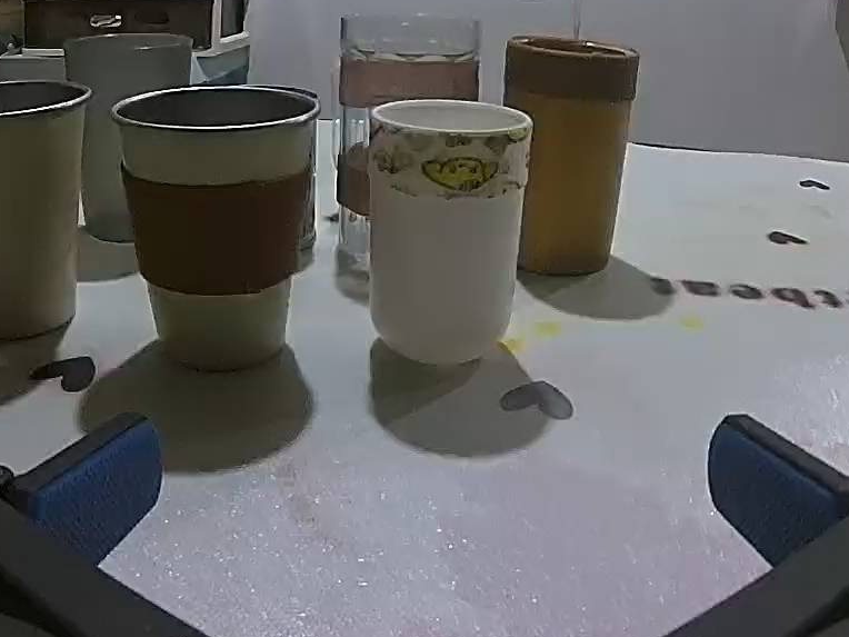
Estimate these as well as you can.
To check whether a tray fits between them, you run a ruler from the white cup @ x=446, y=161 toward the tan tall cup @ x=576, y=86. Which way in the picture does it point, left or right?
Right.

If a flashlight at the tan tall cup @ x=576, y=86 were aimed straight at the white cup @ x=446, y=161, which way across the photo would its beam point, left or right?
Left.

